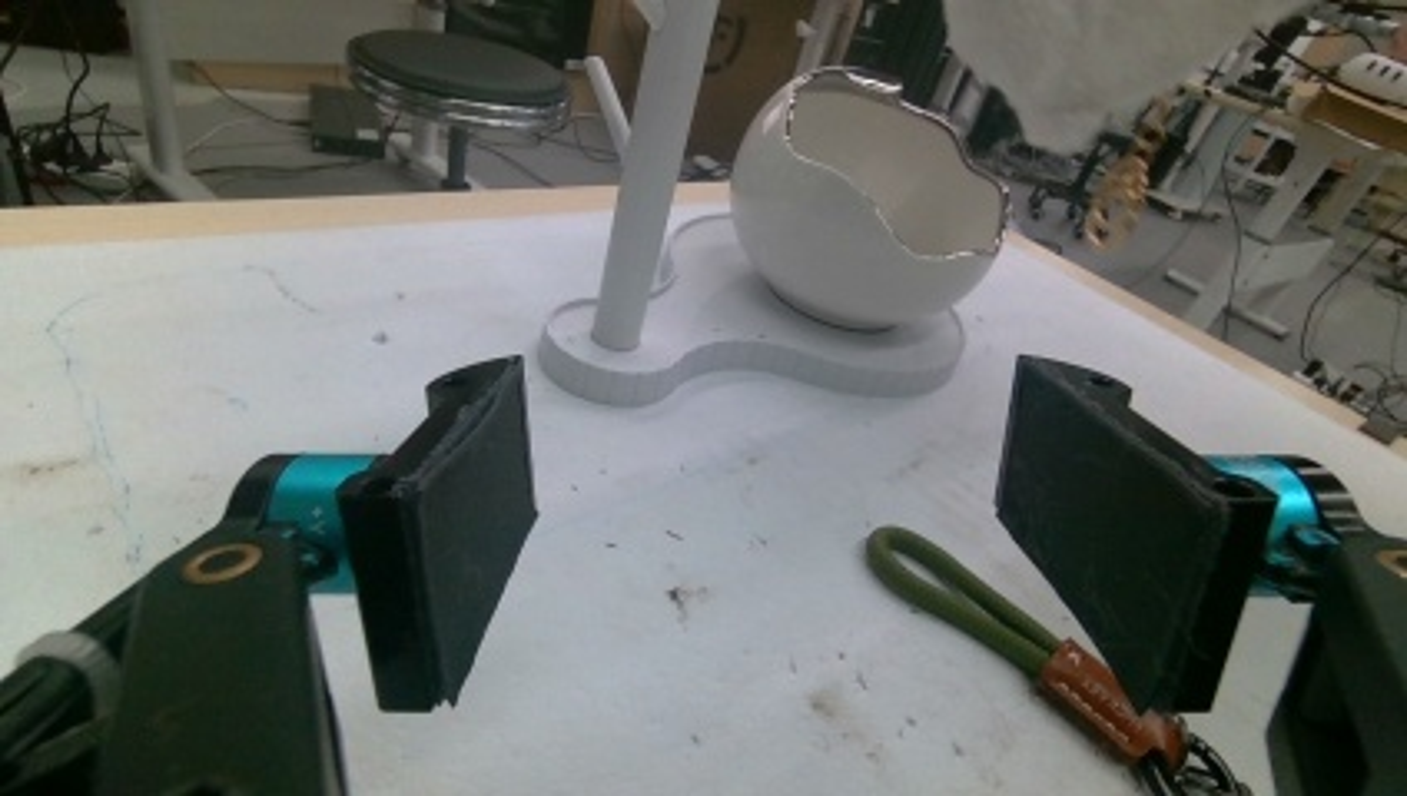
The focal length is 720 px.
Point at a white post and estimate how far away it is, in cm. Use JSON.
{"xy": [675, 51], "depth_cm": 22.9}
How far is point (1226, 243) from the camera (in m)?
3.534
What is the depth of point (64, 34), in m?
1.944
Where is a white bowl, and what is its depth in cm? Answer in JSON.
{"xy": [871, 213], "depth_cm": 29.7}
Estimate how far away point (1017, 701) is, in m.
0.216
